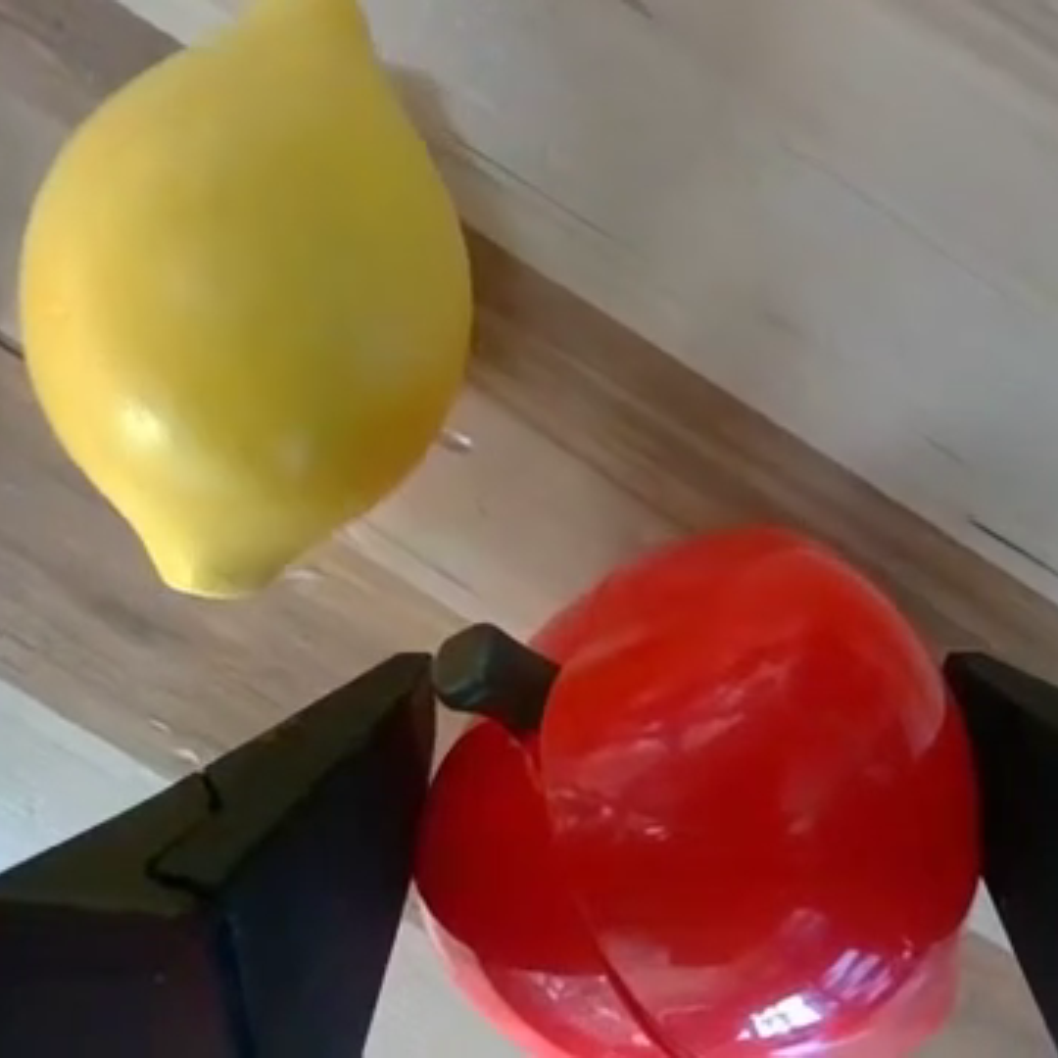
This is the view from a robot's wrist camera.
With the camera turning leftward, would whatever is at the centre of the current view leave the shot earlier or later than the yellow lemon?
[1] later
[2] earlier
[2] earlier

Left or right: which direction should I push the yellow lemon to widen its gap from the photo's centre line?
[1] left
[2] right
[1] left

